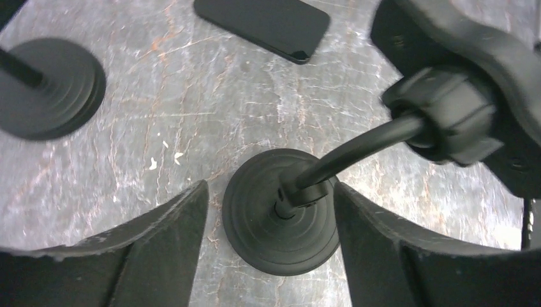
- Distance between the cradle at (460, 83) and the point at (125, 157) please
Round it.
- 28 centimetres
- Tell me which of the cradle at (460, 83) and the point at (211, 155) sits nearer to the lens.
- the cradle at (460, 83)
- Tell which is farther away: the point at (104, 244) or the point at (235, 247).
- the point at (235, 247)
